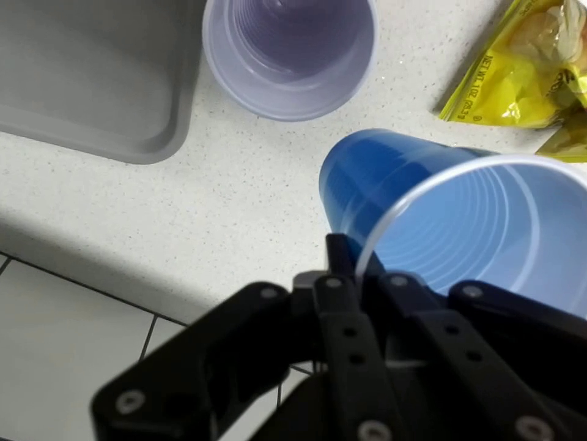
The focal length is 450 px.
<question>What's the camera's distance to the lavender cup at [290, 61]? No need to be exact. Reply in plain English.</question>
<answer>It's 30 centimeters away.</answer>
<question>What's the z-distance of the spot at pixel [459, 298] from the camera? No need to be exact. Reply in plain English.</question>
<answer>The spot at pixel [459, 298] sits about 12 centimeters away.</answer>
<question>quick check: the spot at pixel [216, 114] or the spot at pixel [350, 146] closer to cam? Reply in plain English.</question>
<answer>Looks like the spot at pixel [350, 146].</answer>
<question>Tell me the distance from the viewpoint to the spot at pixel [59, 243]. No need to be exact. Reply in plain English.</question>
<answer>It's about 54 centimeters away.</answer>
